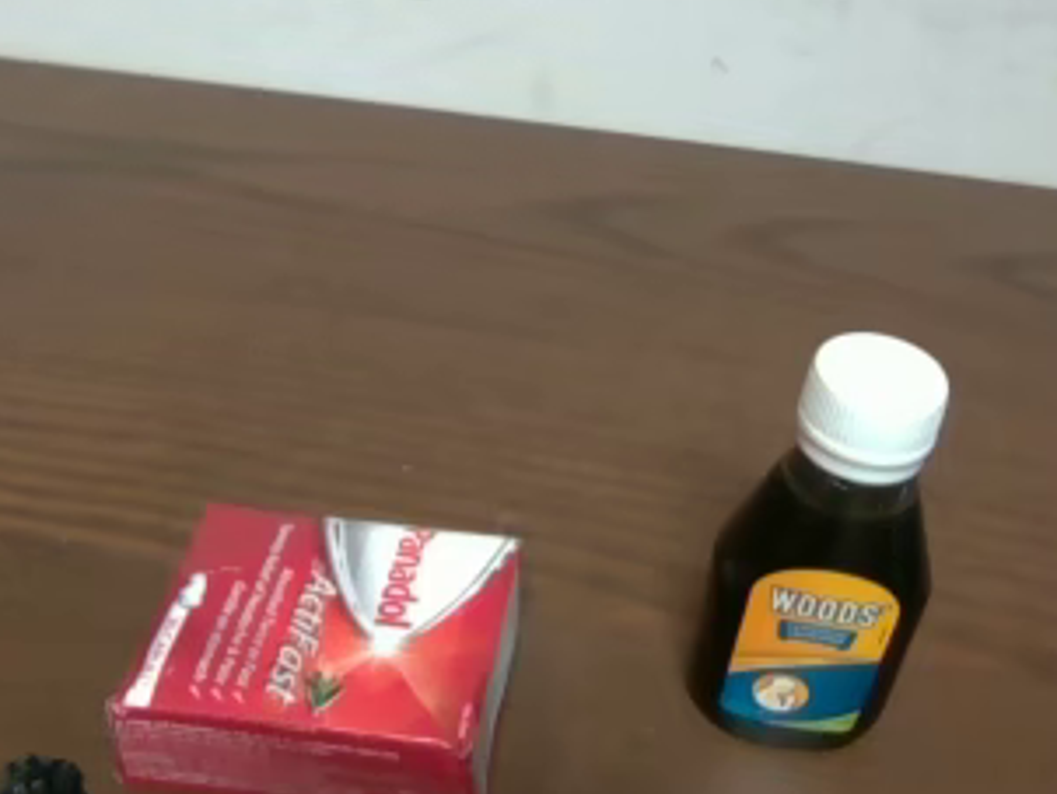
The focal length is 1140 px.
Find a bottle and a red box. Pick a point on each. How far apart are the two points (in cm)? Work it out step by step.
Bottle: at (820, 578), depth: about 26.2 cm
Red box: at (313, 687), depth: about 26.1 cm
Offset in the image plane: about 11.9 cm
Depth offset = 26.2 - 26.1 = 0.1 cm
Distance = sqrt(offset in the image plane^2 + depth offset^2) = sqrt(11.9^2 + 0.1^2) = 11.9 cm
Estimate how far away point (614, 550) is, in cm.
35.4
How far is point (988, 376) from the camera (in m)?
0.456
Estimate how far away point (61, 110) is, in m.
0.567
